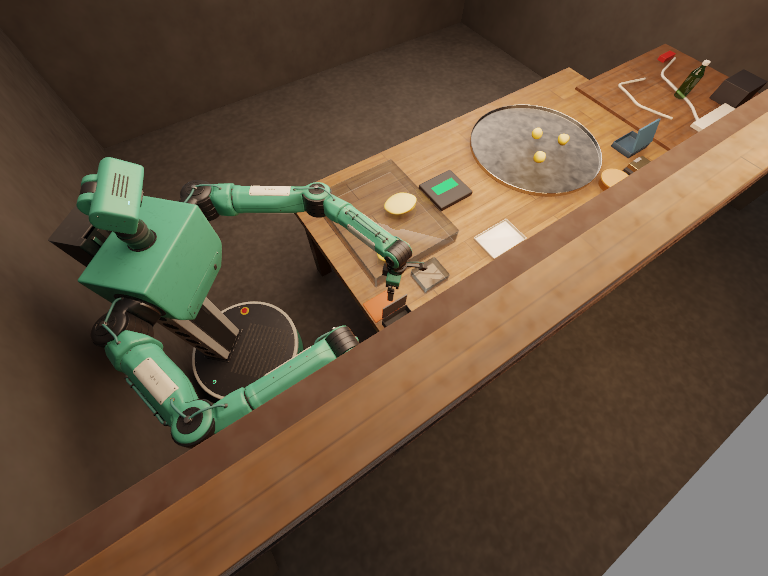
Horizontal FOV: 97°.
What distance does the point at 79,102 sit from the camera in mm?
2669

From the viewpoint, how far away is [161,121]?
10.144 ft

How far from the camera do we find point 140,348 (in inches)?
34.29

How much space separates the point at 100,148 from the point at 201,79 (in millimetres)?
1042

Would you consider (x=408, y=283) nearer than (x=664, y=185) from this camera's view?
No

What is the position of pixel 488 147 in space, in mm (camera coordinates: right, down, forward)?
(620, -834, 2016)

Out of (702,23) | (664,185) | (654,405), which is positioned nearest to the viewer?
(664,185)

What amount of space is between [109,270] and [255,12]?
9.906 ft

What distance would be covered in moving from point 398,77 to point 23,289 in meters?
3.58

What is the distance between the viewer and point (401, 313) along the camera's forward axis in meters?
1.50

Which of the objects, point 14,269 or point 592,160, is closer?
point 14,269

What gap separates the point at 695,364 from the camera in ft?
7.08

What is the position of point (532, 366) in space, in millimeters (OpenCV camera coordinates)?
(934, 494, 2137)

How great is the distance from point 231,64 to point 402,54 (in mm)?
1822

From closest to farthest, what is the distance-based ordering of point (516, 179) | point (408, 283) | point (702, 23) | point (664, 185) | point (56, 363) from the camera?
1. point (664, 185)
2. point (56, 363)
3. point (408, 283)
4. point (516, 179)
5. point (702, 23)

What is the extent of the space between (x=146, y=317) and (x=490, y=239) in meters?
1.46

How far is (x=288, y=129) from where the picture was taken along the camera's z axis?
10.341ft

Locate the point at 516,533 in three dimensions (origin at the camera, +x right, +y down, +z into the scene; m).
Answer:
(0.674, 1.250, 1.729)

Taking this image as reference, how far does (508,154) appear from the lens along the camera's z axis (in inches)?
78.37

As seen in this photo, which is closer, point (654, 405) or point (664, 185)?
point (664, 185)

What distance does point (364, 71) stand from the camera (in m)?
3.60

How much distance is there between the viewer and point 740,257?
2.55 meters

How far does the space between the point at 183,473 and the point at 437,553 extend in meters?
1.73
